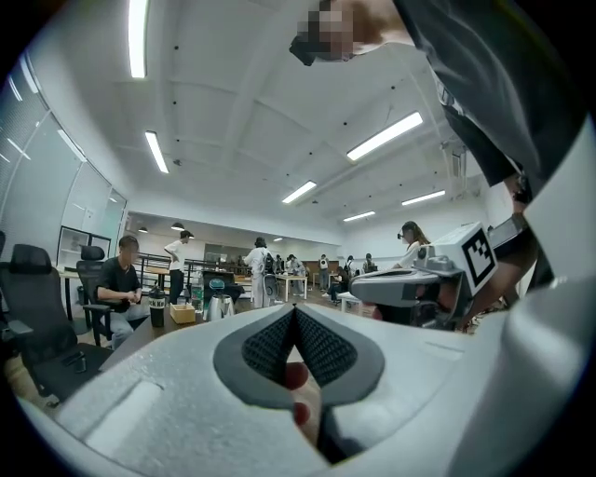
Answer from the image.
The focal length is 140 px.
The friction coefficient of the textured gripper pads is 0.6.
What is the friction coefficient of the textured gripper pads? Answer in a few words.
It is 0.6.
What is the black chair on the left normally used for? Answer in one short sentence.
It is normally used for sitting on.
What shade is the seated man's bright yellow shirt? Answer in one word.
Black.
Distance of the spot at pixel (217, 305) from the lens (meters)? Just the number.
0.60
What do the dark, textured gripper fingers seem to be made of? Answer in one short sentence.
They seem to be made of rubber or a soft plastic.
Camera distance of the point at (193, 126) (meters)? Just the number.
2.11
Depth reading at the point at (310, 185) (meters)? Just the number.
2.94
